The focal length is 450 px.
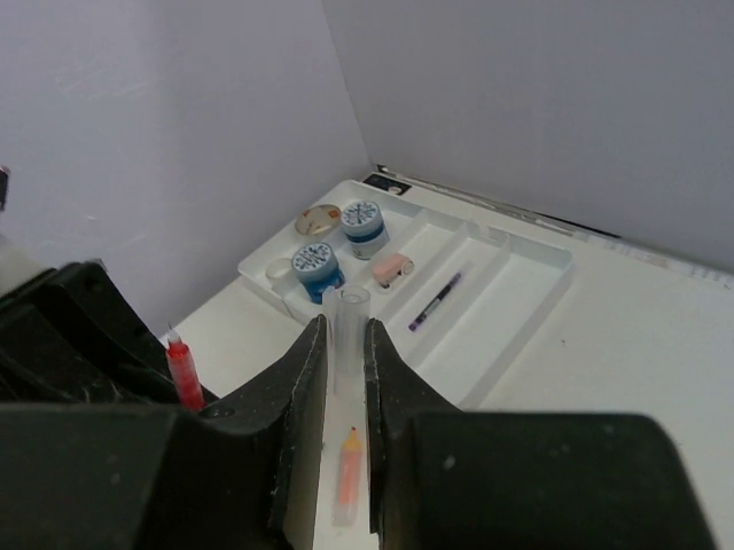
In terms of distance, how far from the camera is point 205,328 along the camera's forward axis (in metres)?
0.719

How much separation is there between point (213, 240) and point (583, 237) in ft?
1.954

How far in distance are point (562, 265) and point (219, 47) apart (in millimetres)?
585

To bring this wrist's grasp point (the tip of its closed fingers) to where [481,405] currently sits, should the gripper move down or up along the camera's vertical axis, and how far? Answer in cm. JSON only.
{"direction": "down", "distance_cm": 12.2}

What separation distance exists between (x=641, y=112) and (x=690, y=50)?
0.078m

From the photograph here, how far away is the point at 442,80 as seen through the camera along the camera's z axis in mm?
677

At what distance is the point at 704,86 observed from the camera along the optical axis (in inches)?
17.46

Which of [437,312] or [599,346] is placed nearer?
[599,346]

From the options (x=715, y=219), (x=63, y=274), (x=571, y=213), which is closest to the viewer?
(x=63, y=274)

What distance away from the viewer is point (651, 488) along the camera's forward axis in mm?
31

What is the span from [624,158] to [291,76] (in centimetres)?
53.1

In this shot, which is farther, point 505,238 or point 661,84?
point 505,238

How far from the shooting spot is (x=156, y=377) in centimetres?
21.0

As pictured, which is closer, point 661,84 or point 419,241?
point 661,84

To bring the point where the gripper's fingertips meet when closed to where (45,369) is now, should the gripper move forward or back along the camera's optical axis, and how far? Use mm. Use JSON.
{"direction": "forward", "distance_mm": 31}

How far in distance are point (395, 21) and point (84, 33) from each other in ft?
1.365

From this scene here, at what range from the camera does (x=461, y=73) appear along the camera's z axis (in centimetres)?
64.4

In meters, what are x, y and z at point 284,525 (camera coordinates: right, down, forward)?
(-0.013, 0.039, 0.071)

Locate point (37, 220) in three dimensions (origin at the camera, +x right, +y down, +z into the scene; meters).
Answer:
(-0.442, -0.082, 0.595)

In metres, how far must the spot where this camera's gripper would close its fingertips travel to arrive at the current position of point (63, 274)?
0.146

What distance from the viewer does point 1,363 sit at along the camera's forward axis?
170 mm

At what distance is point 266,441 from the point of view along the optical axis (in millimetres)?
53

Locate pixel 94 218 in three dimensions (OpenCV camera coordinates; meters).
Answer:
(-0.392, -0.091, 0.640)

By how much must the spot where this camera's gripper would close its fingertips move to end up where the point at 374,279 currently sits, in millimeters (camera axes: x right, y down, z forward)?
(17, -21, 534)

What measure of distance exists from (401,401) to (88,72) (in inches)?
26.57

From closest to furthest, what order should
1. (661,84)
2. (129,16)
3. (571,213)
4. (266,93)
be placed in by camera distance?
(661,84), (129,16), (571,213), (266,93)

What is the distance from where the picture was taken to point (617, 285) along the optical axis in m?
0.565
